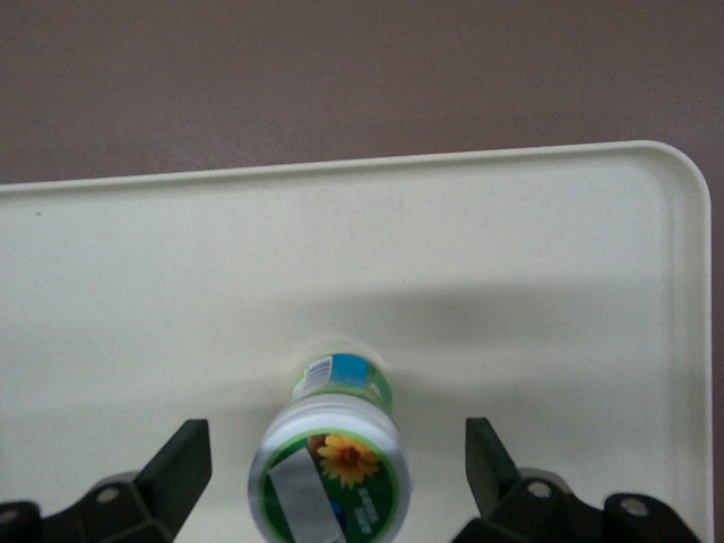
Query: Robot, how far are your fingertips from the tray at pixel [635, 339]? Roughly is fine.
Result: roughly 167 millimeters
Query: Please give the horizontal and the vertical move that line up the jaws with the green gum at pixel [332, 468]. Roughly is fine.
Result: Go 2 millimeters left and 9 millimeters down.
